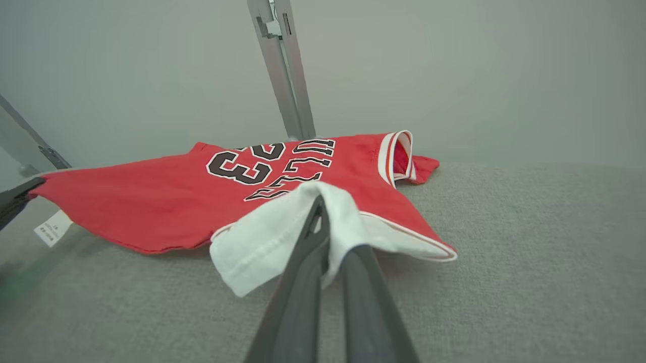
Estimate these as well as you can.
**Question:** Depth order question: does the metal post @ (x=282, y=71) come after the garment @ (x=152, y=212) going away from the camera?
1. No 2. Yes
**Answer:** 2. Yes

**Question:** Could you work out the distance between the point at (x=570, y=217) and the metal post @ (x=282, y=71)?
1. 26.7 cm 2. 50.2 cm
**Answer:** 2. 50.2 cm

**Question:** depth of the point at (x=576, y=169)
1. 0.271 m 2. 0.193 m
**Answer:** 1. 0.271 m

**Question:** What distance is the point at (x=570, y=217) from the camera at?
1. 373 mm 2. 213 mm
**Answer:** 2. 213 mm

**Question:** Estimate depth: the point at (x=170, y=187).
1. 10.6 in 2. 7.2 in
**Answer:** 1. 10.6 in

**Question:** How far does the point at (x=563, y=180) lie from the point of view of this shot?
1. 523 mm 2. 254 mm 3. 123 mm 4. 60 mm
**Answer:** 2. 254 mm

